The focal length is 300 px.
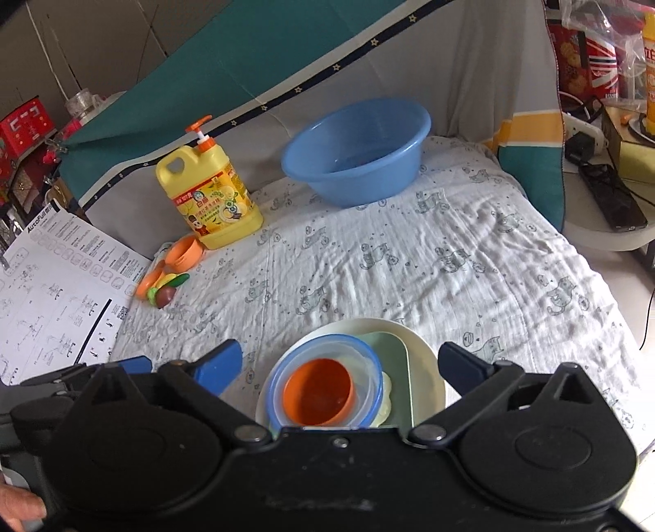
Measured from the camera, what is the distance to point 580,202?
1.224 feet

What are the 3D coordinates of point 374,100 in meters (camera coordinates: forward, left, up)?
(0.545, -0.071, 0.341)

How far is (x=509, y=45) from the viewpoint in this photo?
37.7cm

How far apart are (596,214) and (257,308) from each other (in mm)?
550

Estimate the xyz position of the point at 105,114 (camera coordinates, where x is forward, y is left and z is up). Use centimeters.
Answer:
(57.4, 65.3, 43.3)

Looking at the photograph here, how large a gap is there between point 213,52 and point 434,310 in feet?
2.023

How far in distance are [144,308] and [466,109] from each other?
0.815 metres

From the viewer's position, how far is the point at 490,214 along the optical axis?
373 millimetres

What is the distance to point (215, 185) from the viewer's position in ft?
1.706

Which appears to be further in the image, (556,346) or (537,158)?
(537,158)

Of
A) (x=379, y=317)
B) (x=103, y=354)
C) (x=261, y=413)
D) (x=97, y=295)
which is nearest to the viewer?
(x=261, y=413)

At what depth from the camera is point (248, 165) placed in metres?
0.655

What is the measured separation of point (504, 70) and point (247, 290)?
2.022ft

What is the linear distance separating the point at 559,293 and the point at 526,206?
164 millimetres

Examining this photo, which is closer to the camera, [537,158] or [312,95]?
[537,158]

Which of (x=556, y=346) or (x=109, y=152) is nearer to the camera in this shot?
(x=556, y=346)

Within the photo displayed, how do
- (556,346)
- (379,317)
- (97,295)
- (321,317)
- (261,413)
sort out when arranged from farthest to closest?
1. (97,295)
2. (321,317)
3. (379,317)
4. (261,413)
5. (556,346)

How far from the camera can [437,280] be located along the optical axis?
331mm

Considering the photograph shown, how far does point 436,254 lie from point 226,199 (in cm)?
39.6

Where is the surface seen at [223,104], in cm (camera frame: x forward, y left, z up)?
(56.2, 25.5, 36.2)

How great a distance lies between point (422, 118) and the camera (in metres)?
0.449

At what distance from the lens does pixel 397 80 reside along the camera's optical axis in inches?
20.23

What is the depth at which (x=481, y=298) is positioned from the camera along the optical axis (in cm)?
29.4
